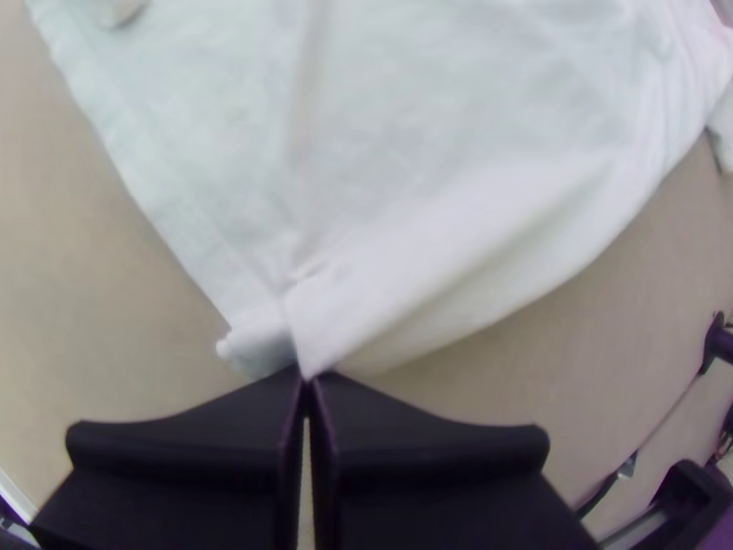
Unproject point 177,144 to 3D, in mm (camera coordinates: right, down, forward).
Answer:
(-74, -54, 120)

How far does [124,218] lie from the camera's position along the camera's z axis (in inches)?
4.77

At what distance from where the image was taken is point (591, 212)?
14.8 cm

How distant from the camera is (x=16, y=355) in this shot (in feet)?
0.39

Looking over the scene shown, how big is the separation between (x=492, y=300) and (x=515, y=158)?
64 millimetres

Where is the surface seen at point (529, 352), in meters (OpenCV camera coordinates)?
(0.086, 0.039, 0.166)

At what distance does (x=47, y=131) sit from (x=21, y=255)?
0.212ft

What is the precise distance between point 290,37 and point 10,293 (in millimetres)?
192

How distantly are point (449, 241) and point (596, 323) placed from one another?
11.6 centimetres

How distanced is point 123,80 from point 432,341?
0.17m

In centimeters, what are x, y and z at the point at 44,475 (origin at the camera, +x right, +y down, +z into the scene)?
(-21.3, 14.1, 13.3)

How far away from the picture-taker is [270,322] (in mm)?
121

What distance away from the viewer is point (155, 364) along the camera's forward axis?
0.14m

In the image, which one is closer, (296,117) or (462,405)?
(296,117)

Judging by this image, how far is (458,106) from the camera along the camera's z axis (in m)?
0.14

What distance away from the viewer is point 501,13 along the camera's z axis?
0.434 feet

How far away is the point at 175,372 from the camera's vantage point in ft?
0.45

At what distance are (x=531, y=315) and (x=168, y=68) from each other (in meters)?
0.20

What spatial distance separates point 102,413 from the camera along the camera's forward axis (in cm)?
13.4

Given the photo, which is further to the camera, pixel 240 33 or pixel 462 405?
pixel 462 405
